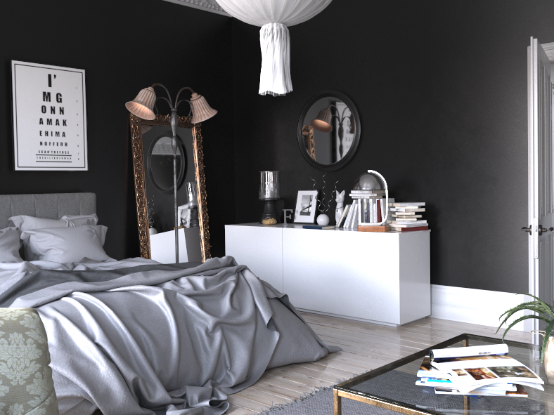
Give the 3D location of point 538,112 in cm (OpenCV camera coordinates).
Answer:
(188, -68, 441)

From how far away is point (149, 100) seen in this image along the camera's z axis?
6281 mm

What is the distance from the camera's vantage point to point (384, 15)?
645 centimetres

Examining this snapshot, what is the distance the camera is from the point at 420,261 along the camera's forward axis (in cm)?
594

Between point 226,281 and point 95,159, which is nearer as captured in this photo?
point 226,281

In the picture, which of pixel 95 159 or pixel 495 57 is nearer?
pixel 495 57

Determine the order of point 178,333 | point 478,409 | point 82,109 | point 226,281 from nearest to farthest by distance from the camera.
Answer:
point 478,409
point 178,333
point 226,281
point 82,109

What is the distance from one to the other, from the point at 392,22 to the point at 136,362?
4385 mm

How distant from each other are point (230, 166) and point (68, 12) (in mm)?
2689

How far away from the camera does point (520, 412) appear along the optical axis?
211 centimetres

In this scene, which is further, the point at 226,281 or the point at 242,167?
the point at 242,167

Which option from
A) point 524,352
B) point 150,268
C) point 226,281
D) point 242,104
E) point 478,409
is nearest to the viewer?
point 478,409

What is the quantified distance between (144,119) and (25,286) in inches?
131

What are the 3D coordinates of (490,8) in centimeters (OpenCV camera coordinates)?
(196, -183, 565)

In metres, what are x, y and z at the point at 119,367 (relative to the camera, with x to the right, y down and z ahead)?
(-0.89, 0.90, 3.56)

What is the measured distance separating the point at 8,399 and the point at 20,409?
5cm

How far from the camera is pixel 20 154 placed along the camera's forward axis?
239 inches

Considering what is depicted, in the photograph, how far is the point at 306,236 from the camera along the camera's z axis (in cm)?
645

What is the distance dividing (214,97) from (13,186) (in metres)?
2.77

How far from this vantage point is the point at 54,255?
18.4ft

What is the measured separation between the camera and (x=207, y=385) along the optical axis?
3.99 meters

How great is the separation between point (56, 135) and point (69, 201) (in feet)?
2.25

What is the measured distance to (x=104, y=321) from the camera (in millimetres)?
3786
